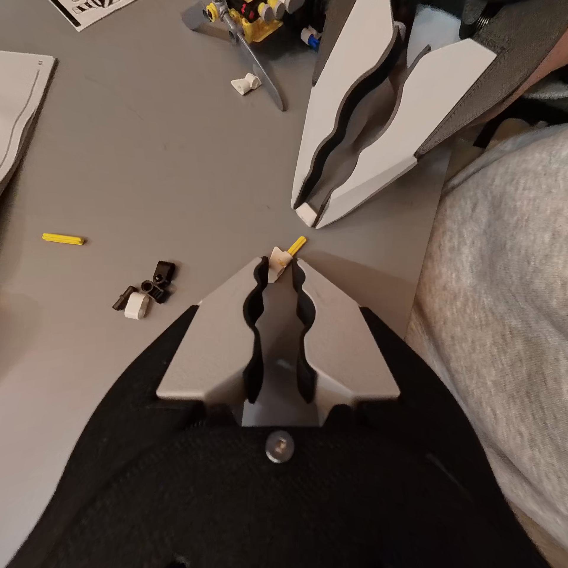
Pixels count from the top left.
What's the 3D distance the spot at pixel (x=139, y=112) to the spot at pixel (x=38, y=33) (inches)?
4.4 inches.
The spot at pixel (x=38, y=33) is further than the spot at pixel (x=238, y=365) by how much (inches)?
4.6 inches.
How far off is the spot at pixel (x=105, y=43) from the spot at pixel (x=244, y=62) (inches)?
4.3 inches.
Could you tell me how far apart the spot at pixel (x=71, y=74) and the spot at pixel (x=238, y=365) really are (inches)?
10.2 inches.
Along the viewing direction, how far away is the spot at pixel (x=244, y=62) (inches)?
7.5 inches.
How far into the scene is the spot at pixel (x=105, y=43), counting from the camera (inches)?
7.4 inches.
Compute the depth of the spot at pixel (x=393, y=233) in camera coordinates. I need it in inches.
6.5 inches.
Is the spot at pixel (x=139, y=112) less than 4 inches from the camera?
No.
